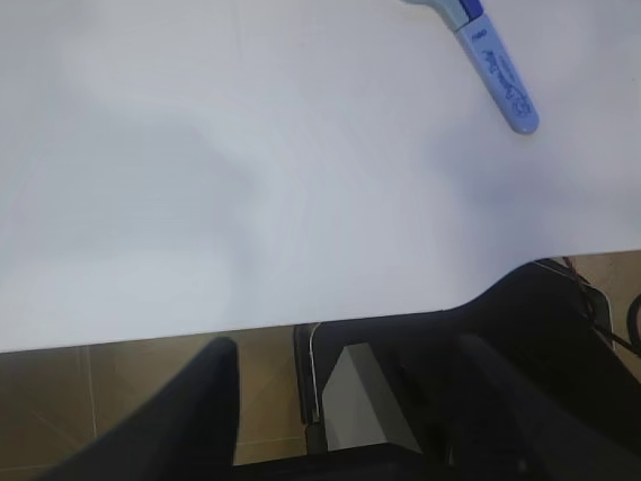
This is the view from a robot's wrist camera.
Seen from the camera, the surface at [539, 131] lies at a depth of 0.307 m.
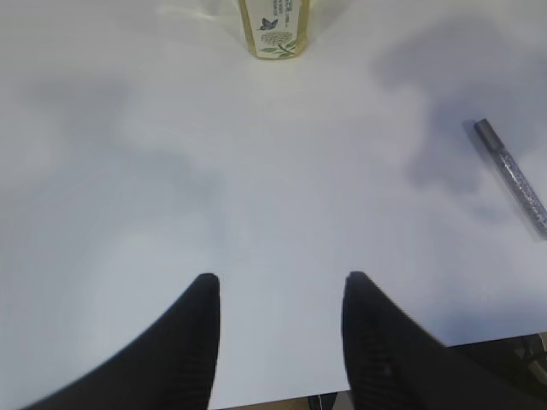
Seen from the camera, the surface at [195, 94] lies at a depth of 0.426 m.
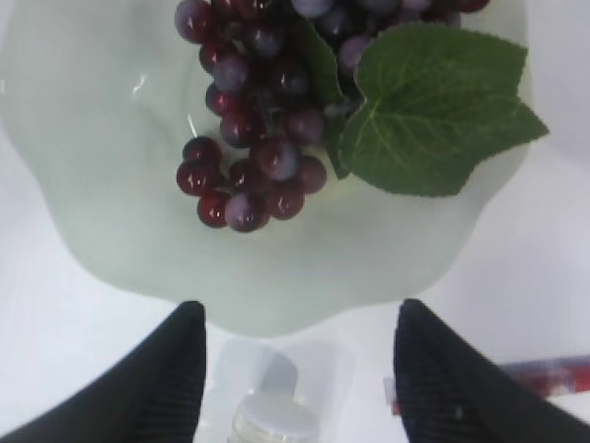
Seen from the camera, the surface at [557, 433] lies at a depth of 0.068 m.
